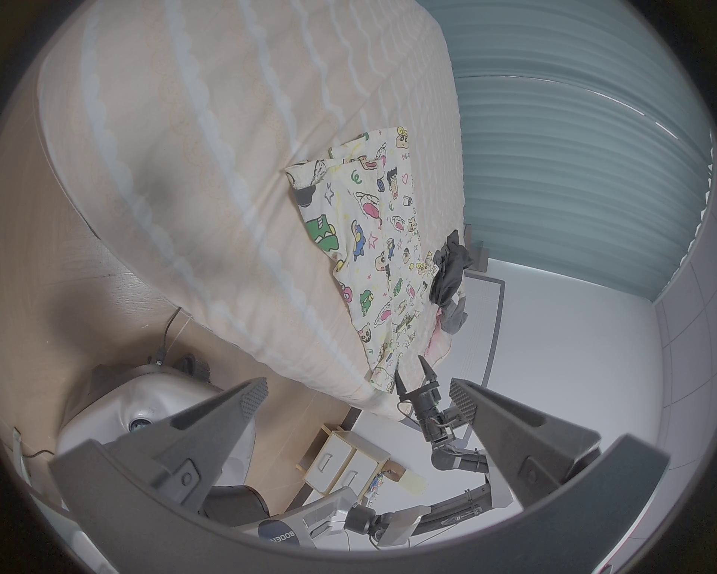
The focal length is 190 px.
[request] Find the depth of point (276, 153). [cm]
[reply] ~15.2 cm.
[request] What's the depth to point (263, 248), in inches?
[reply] ~6.8 in.
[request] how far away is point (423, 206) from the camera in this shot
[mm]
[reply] ~523 mm.
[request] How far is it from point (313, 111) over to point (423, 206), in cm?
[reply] ~43.5 cm.
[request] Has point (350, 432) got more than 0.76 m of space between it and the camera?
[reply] Yes.
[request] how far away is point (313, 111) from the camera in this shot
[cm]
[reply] ~16.4 cm.
